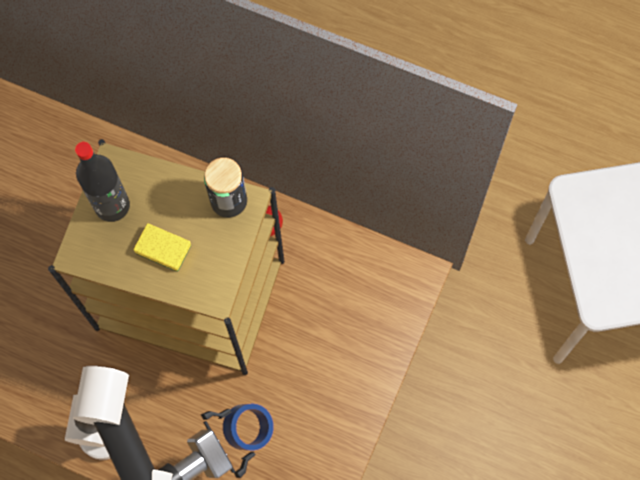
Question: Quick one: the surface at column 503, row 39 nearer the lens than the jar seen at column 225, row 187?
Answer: No

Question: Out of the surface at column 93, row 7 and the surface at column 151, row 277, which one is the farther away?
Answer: The surface at column 93, row 7

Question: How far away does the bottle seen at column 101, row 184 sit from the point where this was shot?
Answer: About 7.5ft

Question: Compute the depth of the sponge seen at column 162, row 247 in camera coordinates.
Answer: About 7.9ft

